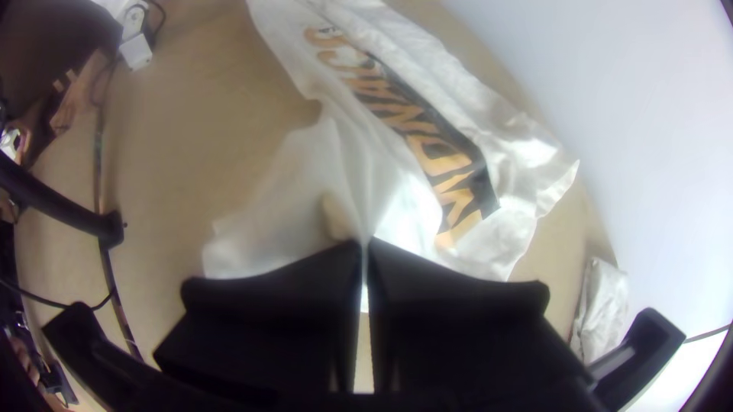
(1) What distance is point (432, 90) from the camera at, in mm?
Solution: 356 millimeters.
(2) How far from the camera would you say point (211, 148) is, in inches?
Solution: Around 11.2 inches.
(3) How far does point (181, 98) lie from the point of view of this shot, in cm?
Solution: 30.4 centimeters.
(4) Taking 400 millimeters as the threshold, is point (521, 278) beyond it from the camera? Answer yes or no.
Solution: No.
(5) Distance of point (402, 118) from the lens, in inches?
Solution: Close to 12.8 inches.
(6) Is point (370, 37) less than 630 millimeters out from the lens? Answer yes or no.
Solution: Yes.
